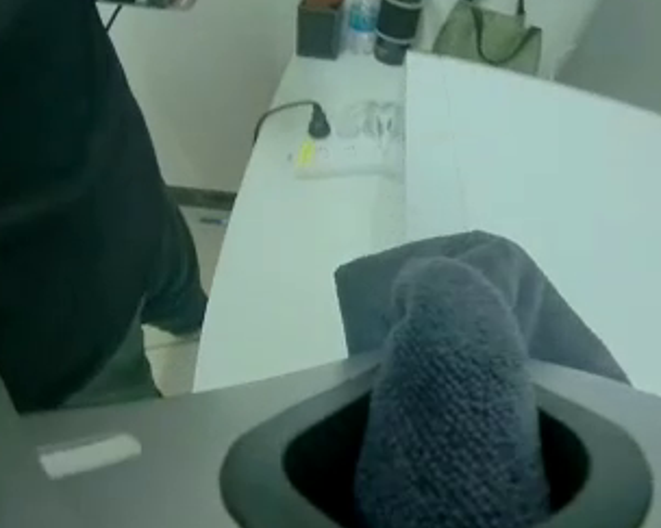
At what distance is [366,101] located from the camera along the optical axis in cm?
52.2

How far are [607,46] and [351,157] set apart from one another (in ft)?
1.832

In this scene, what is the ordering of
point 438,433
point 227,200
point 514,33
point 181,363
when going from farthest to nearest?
point 227,200 > point 181,363 > point 514,33 > point 438,433

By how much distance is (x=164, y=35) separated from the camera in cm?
72.2

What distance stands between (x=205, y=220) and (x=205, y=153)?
33.5 centimetres

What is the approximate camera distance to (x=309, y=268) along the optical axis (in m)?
0.410

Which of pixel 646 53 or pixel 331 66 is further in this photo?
pixel 331 66

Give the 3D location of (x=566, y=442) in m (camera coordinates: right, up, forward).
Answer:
(0.049, -0.044, 0.060)

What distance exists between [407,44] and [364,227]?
45.5cm

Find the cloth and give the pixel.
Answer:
(442, 407)

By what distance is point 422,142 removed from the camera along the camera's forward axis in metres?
0.166

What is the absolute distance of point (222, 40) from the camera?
0.714 meters

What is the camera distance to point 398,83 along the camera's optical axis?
60.7cm

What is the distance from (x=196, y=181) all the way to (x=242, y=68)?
0.520m

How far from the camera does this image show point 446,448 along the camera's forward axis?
0.067 m

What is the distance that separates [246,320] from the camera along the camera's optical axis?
38.1cm

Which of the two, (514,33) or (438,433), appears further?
(514,33)

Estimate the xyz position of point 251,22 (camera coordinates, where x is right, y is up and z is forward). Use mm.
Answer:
(-223, 534, 664)
